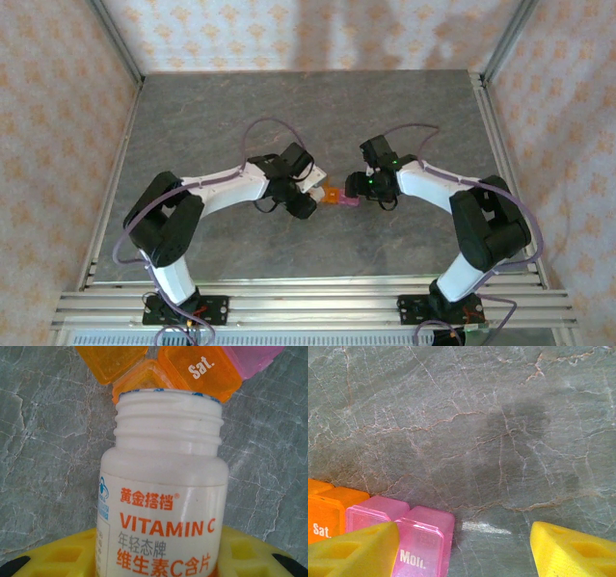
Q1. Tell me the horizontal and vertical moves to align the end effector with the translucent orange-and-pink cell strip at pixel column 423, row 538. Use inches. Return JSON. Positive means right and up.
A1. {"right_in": -0.8, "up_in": -0.1}

